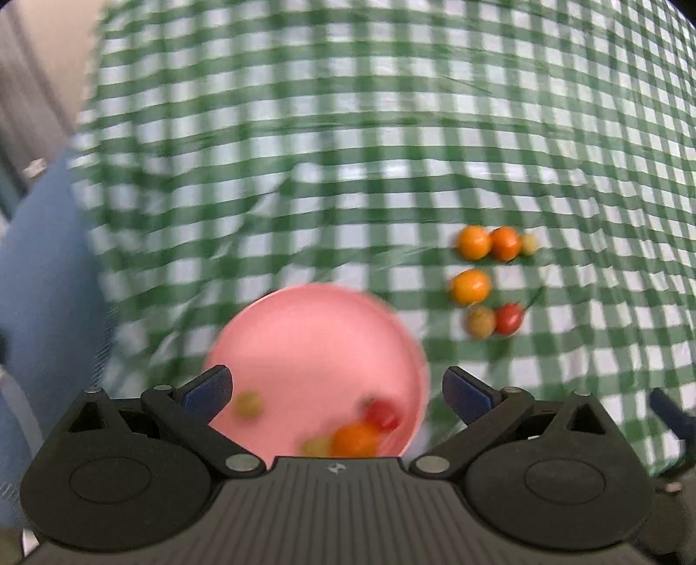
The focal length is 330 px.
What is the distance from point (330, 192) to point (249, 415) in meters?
0.291

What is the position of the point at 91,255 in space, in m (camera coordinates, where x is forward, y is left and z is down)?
(0.269, 0.264, -0.037)

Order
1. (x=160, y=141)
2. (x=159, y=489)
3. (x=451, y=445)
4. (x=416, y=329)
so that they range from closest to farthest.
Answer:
1. (x=159, y=489)
2. (x=451, y=445)
3. (x=416, y=329)
4. (x=160, y=141)

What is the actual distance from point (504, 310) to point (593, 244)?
209 millimetres

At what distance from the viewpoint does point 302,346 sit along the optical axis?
30.4cm

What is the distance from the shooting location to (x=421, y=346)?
11.85 inches

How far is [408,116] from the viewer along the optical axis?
0.421 m

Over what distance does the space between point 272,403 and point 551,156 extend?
1.702ft

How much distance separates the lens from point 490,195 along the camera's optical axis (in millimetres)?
382

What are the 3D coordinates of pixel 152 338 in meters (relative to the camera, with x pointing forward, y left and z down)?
(0.299, 0.197, 0.051)

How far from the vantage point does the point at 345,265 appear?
0.359m

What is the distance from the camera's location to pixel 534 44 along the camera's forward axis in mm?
341

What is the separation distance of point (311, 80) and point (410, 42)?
162 mm

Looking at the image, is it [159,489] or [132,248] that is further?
[132,248]

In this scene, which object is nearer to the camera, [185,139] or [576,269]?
[576,269]

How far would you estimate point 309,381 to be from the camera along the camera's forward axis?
11.30 inches

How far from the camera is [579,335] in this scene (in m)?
0.275

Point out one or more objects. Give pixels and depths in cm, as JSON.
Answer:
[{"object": "red tomato", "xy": [509, 318], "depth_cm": 28.5}, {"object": "pink plate", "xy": [313, 343], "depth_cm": 30.4}, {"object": "orange fruit", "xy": [355, 439], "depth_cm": 22.9}]
